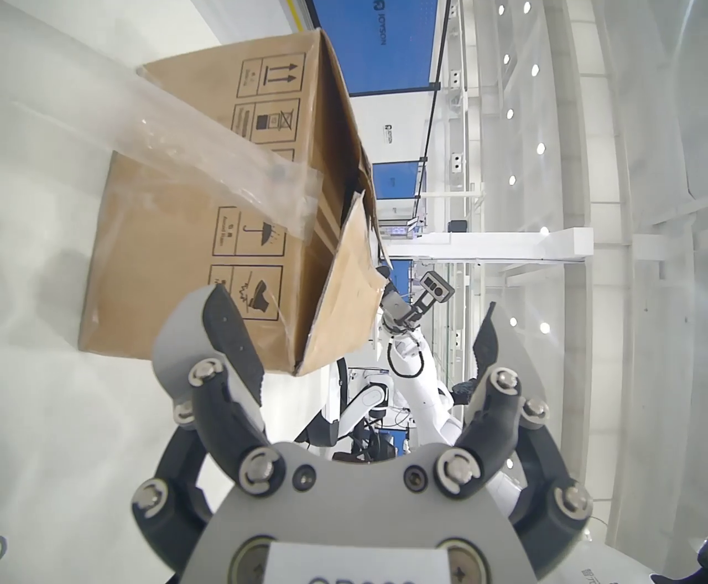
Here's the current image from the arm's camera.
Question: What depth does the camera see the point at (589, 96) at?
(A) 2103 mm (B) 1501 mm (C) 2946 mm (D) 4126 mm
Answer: D

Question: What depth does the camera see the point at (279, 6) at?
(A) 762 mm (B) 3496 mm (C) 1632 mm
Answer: C

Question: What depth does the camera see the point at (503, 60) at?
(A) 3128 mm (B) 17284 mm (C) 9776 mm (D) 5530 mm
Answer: D

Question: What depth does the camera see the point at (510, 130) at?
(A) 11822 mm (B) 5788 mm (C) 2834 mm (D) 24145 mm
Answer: B

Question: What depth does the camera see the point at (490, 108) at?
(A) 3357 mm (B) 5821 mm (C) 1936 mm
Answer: B

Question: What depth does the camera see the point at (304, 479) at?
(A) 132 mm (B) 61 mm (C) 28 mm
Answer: B

